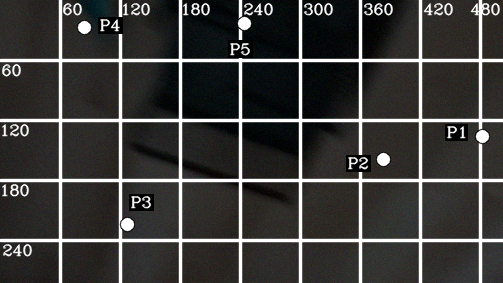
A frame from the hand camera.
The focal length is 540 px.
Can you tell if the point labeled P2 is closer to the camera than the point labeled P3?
yes
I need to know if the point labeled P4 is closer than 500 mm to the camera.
yes
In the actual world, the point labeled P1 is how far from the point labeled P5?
Going straight from the point labeled P1 to the point labeled P5 covers 168 mm.
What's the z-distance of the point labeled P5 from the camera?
The point labeled P5 appears at a camera distance of 314 mm.
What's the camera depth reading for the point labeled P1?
Judging by eye, the point labeled P1 is 335 mm from the camera.
